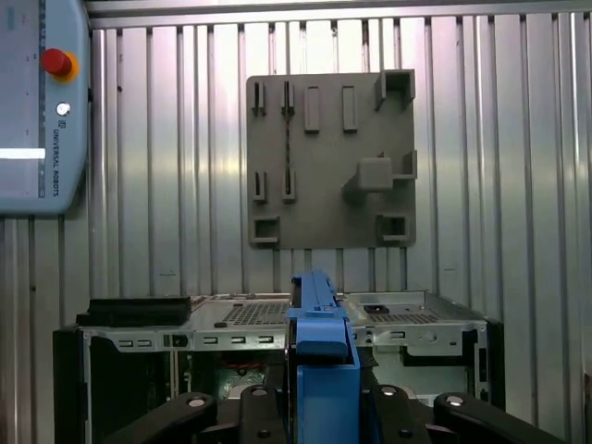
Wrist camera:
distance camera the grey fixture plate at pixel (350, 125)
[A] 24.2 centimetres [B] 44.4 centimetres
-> B
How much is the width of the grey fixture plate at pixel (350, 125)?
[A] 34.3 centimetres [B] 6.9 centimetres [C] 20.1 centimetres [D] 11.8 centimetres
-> C
